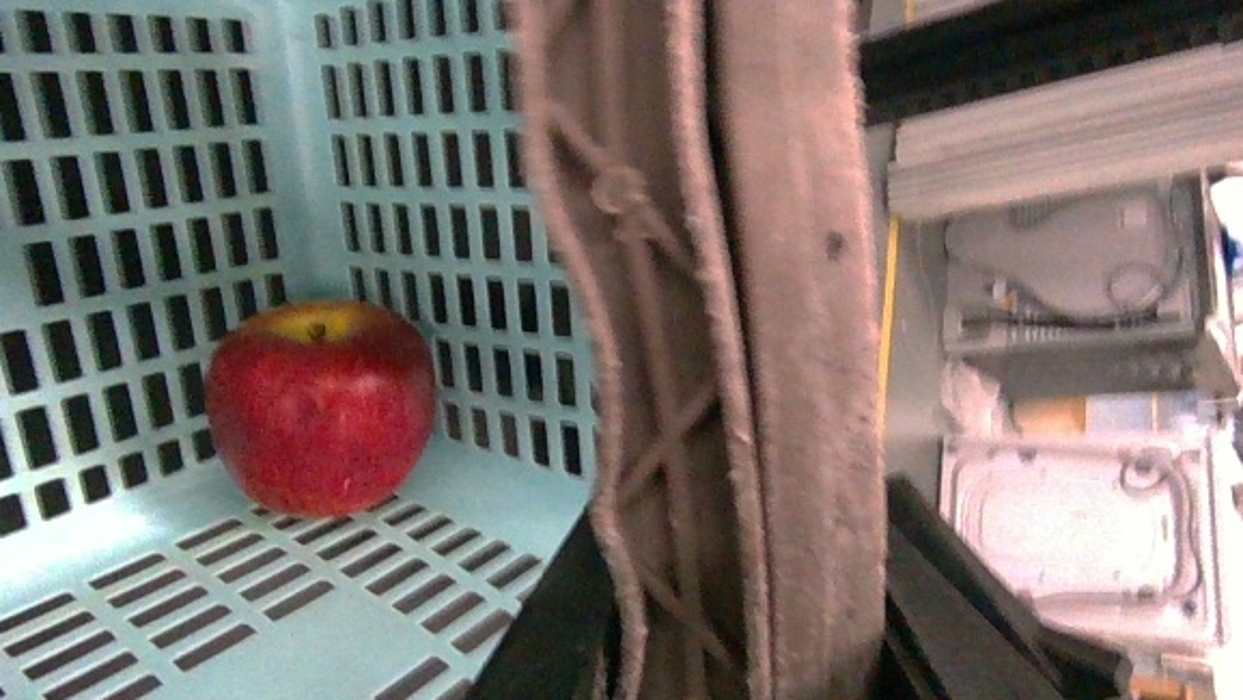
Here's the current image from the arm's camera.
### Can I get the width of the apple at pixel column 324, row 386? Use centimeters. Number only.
8

